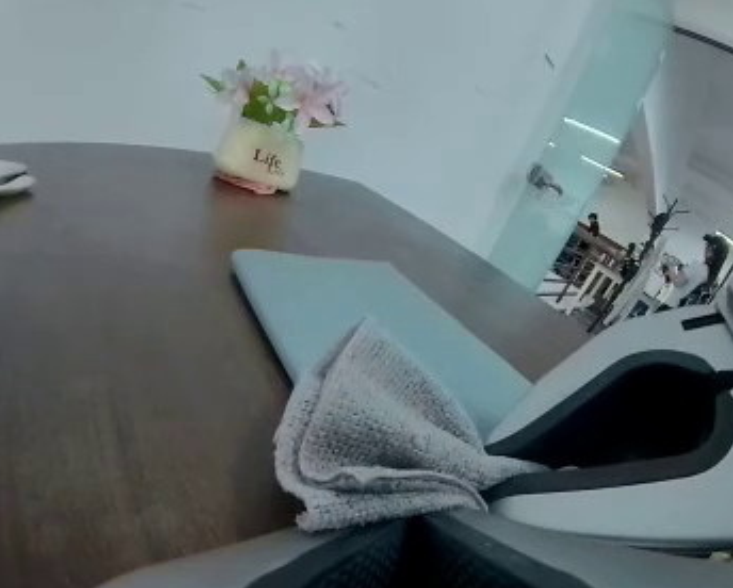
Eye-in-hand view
Prompt: Which is farther from the spot the photo was taken from, point (480, 237) or point (348, 269)?
Response: point (480, 237)

Prompt: Which one is closer to the lens, point (359, 246) or point (361, 390), in this image?
Response: point (361, 390)

Prompt: am i right that point (133, 280) is further from camera than point (275, 552)
Yes or no?
Response: yes

Prompt: How far apart are point (480, 237) and point (133, 280) in real space, point to point in inches?
Response: 51.6 inches

Prompt: Looking at this photo, what's the depth of point (231, 433) in inches?
Response: 5.1 inches

Prompt: Estimate, in the real 3D scene, the distance from point (275, 552) to point (231, 433). Give it in inches.
Response: 3.0 inches

